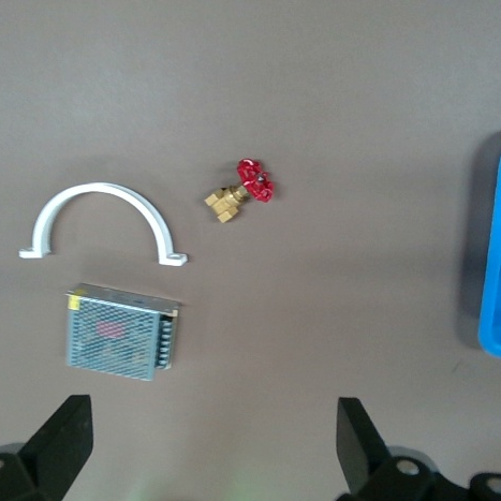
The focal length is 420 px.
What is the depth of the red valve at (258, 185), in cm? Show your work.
Real span: about 4.9 cm
Endpoints: (245, 159), (266, 200)
Apparent span = sqrt((266 - 245)^2 + (200 - 159)^2) = 46 px
Depth = focal length * real span / apparent span = 420 * 4.9 / 46 = 44.7 cm
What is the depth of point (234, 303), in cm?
52.6
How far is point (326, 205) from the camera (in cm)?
48.2
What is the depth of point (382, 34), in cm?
42.7
